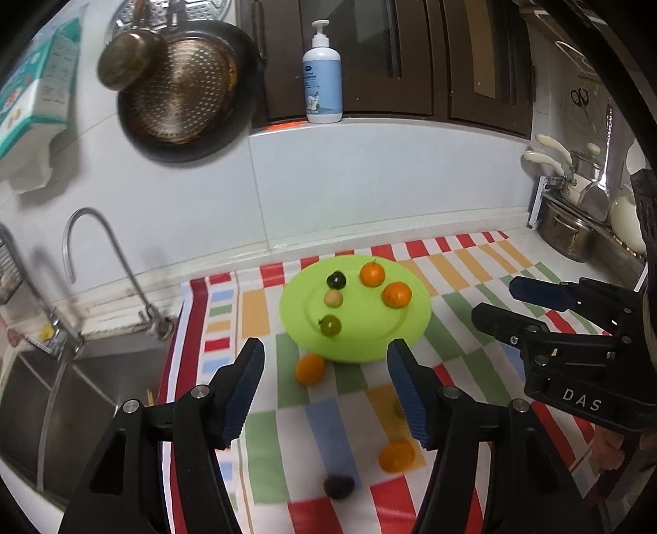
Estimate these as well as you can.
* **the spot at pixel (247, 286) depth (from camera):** 429 mm
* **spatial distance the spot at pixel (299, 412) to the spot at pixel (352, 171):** 364 mm
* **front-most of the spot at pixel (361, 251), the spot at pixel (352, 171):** The spot at pixel (352, 171)
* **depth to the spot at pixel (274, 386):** 278 mm
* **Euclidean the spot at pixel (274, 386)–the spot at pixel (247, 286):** 205 mm
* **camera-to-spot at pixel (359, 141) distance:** 364 mm
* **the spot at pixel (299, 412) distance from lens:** 250 mm
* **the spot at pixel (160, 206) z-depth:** 339 mm
